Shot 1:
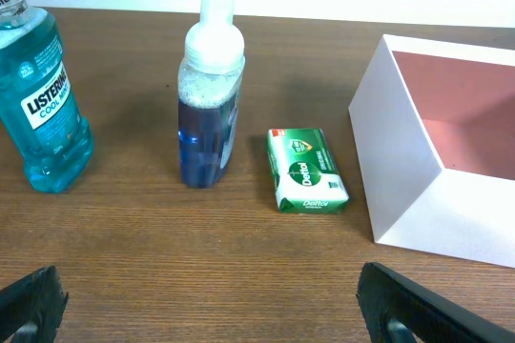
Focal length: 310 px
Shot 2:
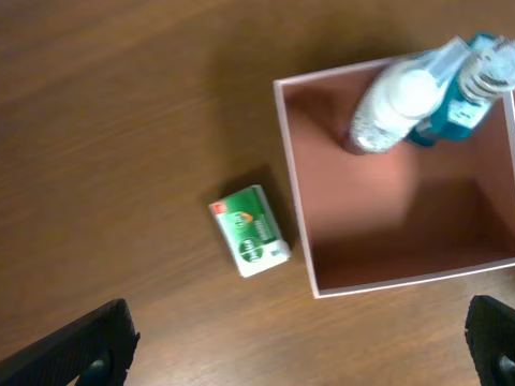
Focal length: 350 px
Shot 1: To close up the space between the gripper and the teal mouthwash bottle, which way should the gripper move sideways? Left
